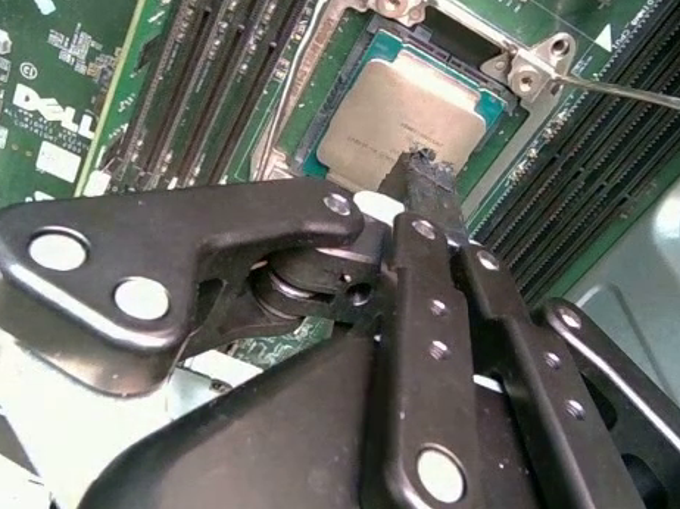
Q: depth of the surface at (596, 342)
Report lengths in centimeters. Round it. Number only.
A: 12
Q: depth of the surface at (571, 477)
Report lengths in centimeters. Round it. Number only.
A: 7
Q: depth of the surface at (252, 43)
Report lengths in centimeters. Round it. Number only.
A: 17
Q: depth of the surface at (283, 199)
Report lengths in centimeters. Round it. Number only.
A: 10
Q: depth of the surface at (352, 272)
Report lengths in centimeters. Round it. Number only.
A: 11
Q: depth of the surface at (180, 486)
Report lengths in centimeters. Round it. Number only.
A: 6
